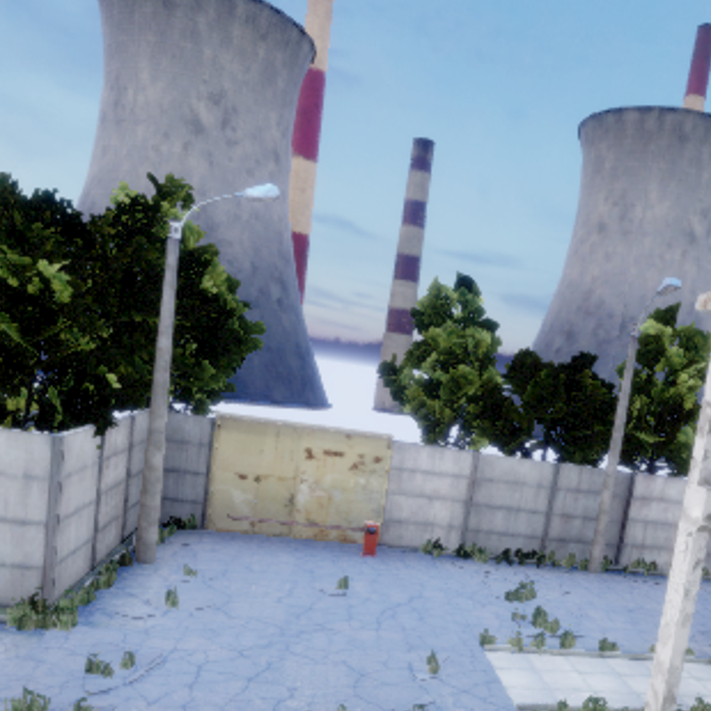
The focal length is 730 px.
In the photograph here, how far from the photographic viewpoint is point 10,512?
649 inches

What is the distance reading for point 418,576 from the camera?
859 inches

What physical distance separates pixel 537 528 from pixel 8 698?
1792cm

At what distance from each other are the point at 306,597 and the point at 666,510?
1472 centimetres

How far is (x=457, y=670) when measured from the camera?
14649 mm

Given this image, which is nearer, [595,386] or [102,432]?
[102,432]

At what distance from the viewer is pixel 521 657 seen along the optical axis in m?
15.7

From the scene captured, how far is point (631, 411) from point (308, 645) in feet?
59.7

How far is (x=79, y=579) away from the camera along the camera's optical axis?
60.6 feet

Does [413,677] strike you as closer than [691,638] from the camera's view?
Yes

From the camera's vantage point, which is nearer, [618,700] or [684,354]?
[618,700]

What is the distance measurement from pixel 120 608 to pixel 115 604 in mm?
331

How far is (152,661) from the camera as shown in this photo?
1405cm

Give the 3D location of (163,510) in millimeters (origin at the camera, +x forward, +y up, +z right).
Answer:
(25068, -5252, -6060)

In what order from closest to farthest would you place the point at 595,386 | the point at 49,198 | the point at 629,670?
the point at 629,670 < the point at 49,198 < the point at 595,386

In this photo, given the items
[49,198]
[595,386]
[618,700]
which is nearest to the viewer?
[618,700]

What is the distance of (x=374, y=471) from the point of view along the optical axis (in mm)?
25359

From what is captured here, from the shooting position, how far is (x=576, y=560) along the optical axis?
2556 centimetres

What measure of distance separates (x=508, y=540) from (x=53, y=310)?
51.6 feet

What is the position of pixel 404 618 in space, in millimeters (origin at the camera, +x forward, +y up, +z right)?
(17821, -6667, 1224)

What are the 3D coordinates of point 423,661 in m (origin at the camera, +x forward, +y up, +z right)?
(14.98, -6.62, 1.42)

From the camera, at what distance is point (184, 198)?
29.5 m

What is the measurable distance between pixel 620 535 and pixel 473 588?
7.77 meters
